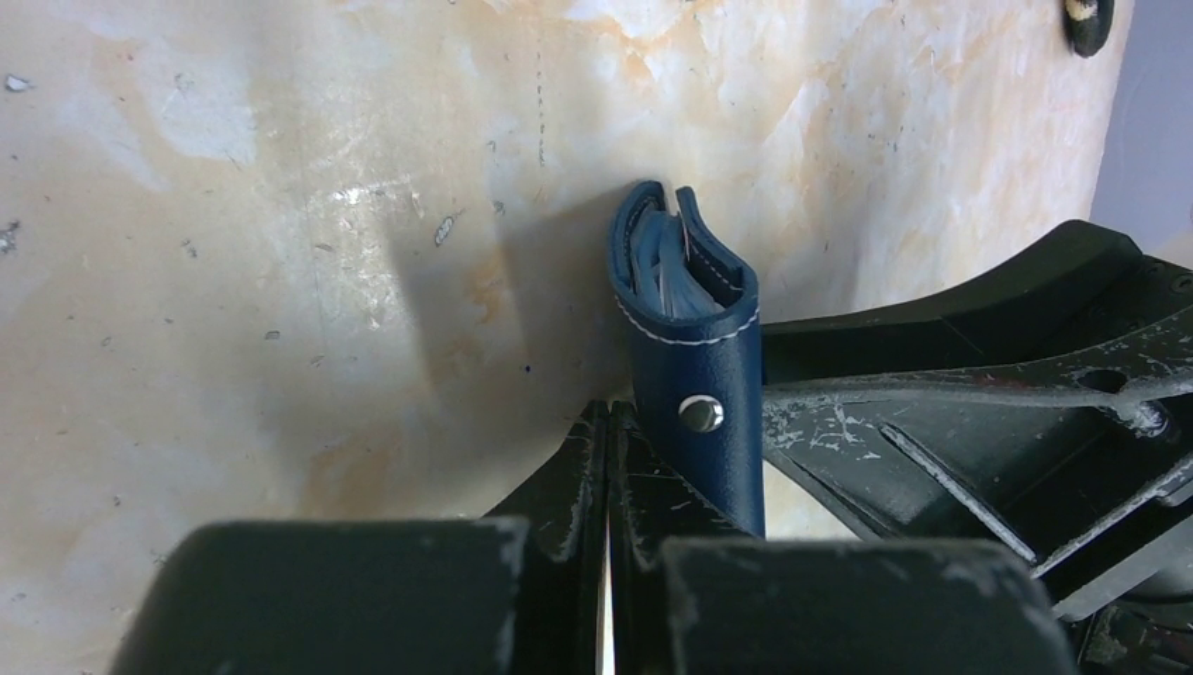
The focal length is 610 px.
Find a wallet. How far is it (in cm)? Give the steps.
Position in the image: (685, 284)
Edges: (631, 373), (760, 348)
Span in pixels = √((760 − 631)² + (373 − 348)²) = 131 px
True span ≈ 2.6 cm
Depth = focal length × true span ÷ span in pixels = 610 × 2.6 ÷ 131 = 12.1 cm
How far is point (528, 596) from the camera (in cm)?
3.7
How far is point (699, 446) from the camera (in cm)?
12.0
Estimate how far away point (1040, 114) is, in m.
0.33
